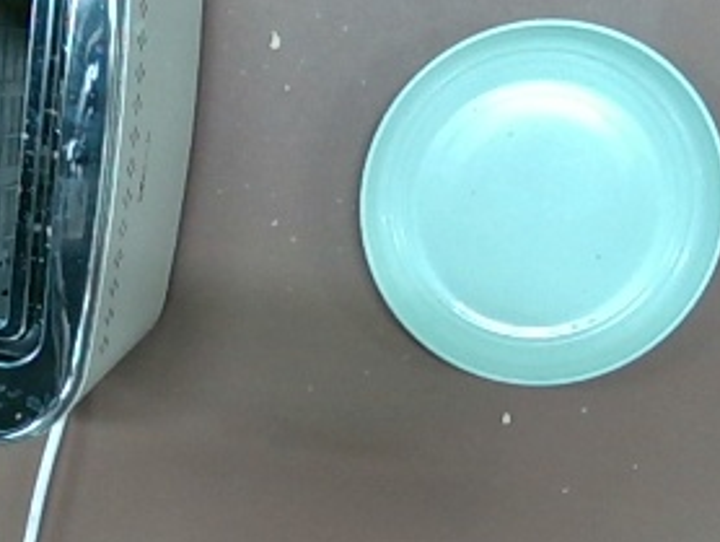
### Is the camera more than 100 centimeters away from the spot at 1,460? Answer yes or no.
No.

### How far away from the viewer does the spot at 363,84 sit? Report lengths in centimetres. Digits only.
56.2

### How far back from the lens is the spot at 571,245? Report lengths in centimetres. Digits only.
56.8

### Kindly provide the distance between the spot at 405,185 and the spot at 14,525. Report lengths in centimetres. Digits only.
32.0

